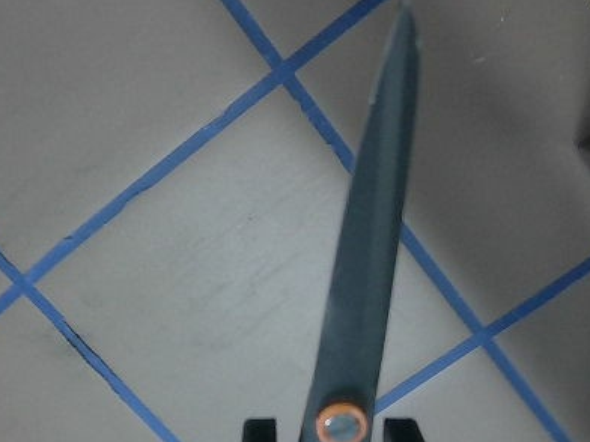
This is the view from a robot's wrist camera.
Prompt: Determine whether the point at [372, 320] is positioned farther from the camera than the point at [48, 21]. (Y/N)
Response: N

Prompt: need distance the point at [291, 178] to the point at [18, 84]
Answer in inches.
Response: 7.6

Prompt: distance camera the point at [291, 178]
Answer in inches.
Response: 18.9

